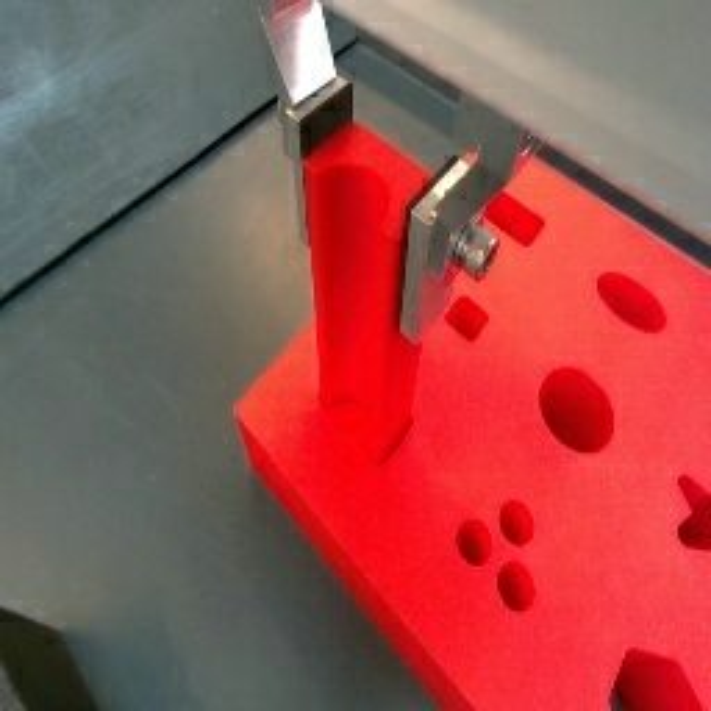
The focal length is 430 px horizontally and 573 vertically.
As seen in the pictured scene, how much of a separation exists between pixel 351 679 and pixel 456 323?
14.3 centimetres

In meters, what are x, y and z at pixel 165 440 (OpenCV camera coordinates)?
(-0.102, 0.036, 0.242)

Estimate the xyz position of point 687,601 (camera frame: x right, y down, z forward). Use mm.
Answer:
(132, 72, 167)

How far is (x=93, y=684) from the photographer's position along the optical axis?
7.57 inches

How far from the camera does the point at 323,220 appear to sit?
0.428 ft

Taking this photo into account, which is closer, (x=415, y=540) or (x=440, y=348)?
(x=415, y=540)

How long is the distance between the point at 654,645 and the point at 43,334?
13.23 inches

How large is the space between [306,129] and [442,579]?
0.132 m

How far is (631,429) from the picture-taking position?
199 millimetres

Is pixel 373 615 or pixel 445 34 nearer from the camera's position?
pixel 445 34

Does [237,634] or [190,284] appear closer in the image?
[237,634]

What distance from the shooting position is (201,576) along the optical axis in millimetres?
213

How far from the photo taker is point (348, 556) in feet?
0.581

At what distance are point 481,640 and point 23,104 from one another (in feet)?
1.167

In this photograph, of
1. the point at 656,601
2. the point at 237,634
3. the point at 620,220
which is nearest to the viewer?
the point at 656,601

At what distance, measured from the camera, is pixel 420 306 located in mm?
118

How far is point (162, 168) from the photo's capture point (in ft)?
1.064

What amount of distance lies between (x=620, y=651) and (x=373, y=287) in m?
0.137

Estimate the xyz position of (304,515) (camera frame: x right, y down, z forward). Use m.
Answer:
(-0.020, 0.056, 0.202)

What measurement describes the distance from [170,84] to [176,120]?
0.070 feet

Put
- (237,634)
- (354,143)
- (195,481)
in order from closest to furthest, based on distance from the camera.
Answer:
(354,143) < (237,634) < (195,481)

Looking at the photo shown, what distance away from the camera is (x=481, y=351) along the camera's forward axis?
215 millimetres

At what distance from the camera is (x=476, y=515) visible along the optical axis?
0.180m
